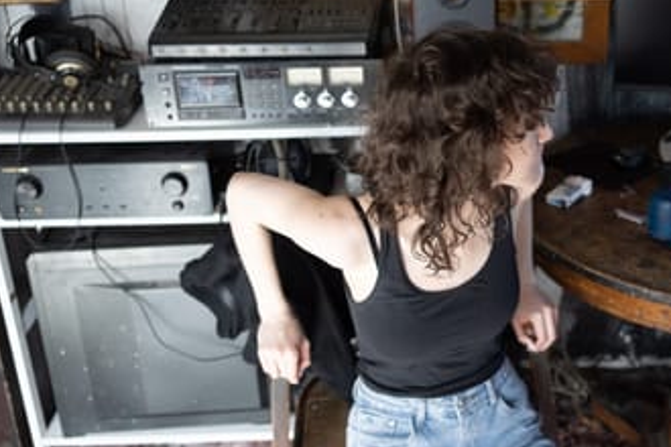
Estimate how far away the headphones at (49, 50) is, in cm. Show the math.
Endpoints: (9, 31), (102, 63)
True size ≈ 20.6 cm
Apparent size = sqrt((102 - 9)^2 + (63 - 31)^2) = 98 px
Focal length ≈ 1090 px
Depth = focal length * true size / apparent size = 1090 * 20.6 / 98 = 229.1 cm
